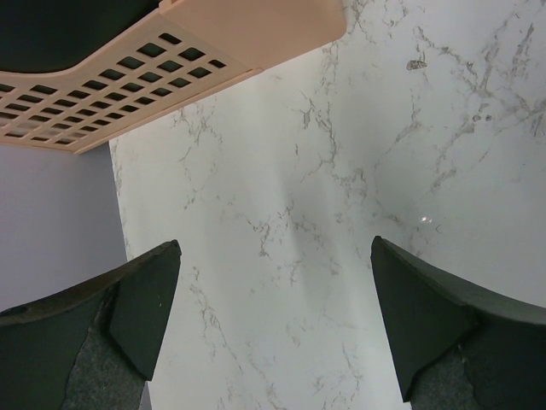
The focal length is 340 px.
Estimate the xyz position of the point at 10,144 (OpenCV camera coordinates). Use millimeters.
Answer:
(-257, -59, 318)

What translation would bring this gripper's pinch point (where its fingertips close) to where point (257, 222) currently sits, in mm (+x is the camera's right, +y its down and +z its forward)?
(-14, -7, 97)

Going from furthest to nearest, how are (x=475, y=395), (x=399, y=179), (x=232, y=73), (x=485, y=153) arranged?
(x=232, y=73)
(x=399, y=179)
(x=485, y=153)
(x=475, y=395)

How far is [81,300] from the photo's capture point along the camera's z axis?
3.23 inches

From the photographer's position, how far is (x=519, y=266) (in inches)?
6.48

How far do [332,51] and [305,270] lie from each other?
0.476ft

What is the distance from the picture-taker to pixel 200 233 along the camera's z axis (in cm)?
27.6

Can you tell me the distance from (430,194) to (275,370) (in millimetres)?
161

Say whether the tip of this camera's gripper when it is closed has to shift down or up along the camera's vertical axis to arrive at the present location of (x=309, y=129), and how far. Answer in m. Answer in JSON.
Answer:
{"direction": "up", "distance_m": 0.070}

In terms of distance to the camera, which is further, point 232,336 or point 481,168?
point 232,336

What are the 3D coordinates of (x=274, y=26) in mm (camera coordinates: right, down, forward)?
(-2, -104, 192)

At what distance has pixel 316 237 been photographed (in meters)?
0.22

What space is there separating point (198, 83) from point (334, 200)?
13.7 cm

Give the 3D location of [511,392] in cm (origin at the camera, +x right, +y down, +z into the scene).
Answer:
(4.5, 3.6, 6.4)

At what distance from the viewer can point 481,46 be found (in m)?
0.17

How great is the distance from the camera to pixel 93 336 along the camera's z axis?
8.0 cm

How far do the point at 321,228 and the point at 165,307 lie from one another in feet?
0.39

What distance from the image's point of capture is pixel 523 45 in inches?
6.45

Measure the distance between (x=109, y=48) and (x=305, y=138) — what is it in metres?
0.13

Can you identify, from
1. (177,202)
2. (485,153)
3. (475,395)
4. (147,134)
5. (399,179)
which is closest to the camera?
(475,395)

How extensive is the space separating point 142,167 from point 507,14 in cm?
29.1

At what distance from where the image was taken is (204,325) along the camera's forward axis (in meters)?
0.27

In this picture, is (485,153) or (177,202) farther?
(177,202)

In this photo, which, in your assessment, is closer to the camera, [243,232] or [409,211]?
[409,211]

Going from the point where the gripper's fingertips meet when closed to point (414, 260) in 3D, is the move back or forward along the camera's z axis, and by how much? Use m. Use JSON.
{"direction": "back", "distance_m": 0.036}

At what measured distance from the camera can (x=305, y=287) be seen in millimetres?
226

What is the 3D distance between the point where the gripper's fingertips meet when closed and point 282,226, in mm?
87
